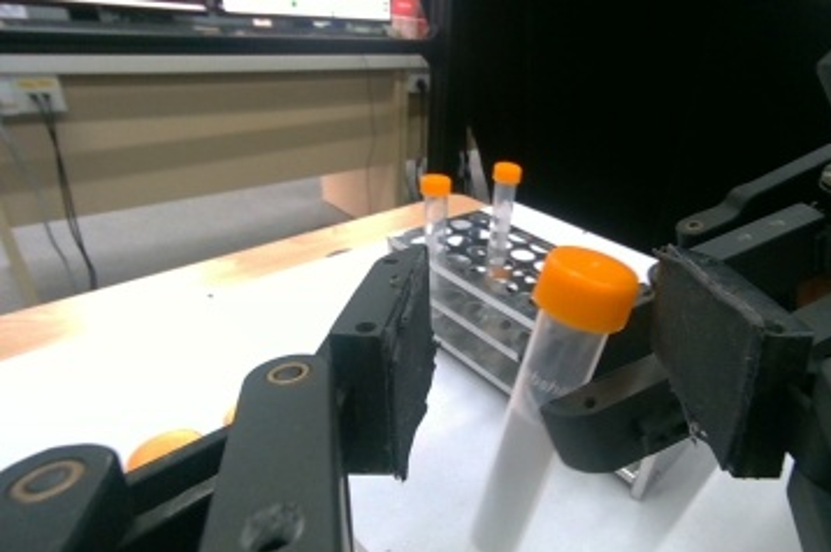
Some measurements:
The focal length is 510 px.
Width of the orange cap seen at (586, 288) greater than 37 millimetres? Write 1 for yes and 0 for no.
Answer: 0
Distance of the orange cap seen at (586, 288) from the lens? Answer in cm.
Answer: roughly 10 centimetres
